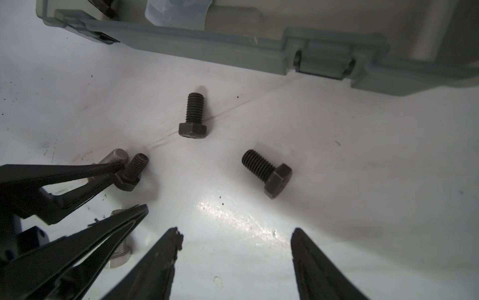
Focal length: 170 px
If a caption for this image read 'the long silver hex-head screw near 122,254 is on the right, the dark screw near 275,177 is on the left', would the caption contain an error? Answer: Yes.
If you numbered the long silver hex-head screw near 122,254 and the dark screw near 275,177 from left to right, which would get number 1: the long silver hex-head screw near 122,254 or the dark screw near 275,177? Answer: The long silver hex-head screw.
A graduated filter darkens the photo progressively toward its top edge. Which of the dark screw near 275,177 or the long silver hex-head screw near 122,254 gets darkened more? Answer: The dark screw.
